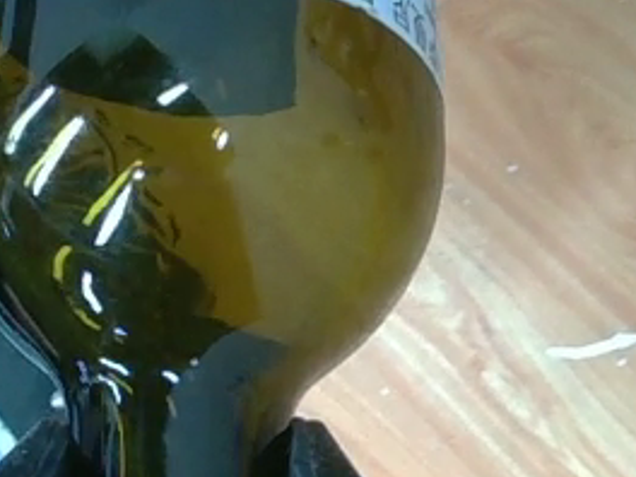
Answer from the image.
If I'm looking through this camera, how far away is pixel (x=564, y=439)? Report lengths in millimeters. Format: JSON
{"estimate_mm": 394}
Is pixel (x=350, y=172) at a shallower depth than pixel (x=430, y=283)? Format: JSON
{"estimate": true}
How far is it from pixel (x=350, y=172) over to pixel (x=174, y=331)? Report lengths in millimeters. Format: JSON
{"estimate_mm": 29}
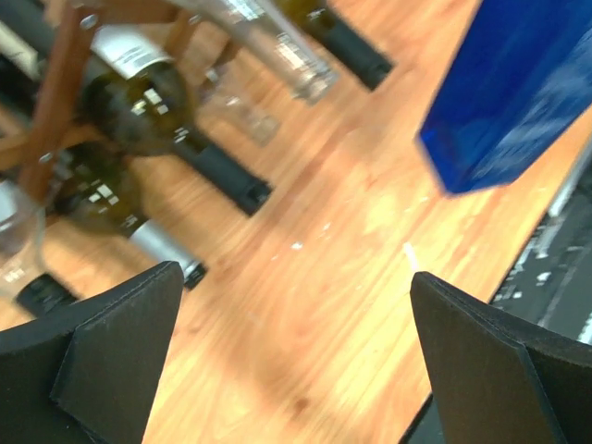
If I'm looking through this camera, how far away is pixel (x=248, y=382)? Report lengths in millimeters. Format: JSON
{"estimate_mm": 425}
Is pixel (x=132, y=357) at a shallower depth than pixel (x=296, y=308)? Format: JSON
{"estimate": true}
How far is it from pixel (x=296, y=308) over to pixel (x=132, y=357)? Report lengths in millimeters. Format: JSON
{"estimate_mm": 346}
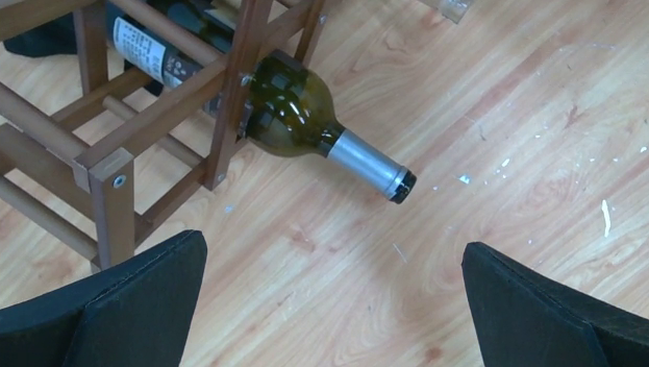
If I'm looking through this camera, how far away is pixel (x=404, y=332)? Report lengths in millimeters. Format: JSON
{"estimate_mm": 436}
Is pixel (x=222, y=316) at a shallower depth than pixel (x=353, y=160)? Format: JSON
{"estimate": false}
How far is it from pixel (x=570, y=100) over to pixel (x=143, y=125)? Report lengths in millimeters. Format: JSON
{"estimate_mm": 375}
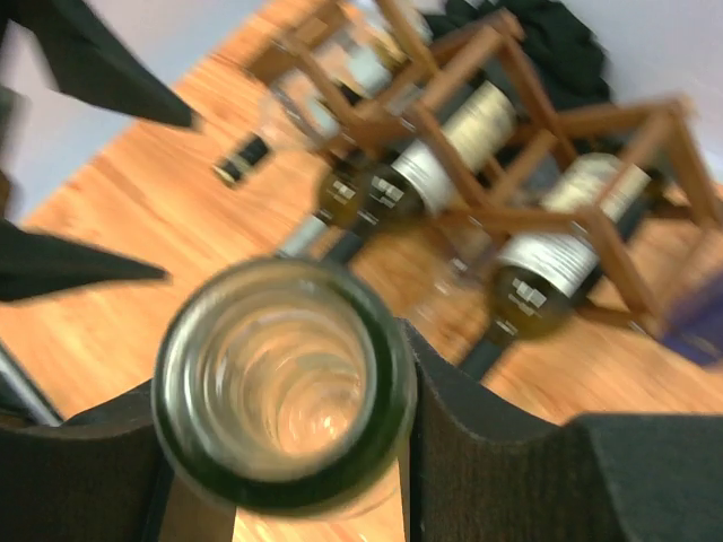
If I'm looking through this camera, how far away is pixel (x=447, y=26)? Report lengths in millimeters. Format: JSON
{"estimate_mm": 619}
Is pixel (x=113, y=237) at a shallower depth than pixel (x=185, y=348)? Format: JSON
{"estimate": false}
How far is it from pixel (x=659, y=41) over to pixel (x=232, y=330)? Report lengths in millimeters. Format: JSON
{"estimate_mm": 630}
